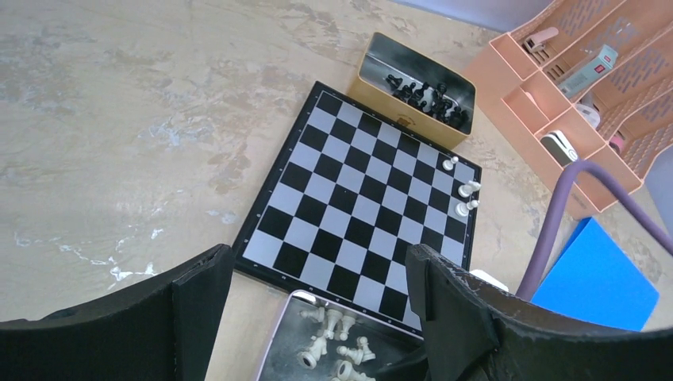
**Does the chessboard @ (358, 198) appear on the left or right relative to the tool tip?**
Right

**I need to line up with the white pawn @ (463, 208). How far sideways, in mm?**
Right 178 mm

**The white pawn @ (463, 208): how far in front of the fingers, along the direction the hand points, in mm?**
223 mm

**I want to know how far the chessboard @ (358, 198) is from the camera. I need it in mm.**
426 mm

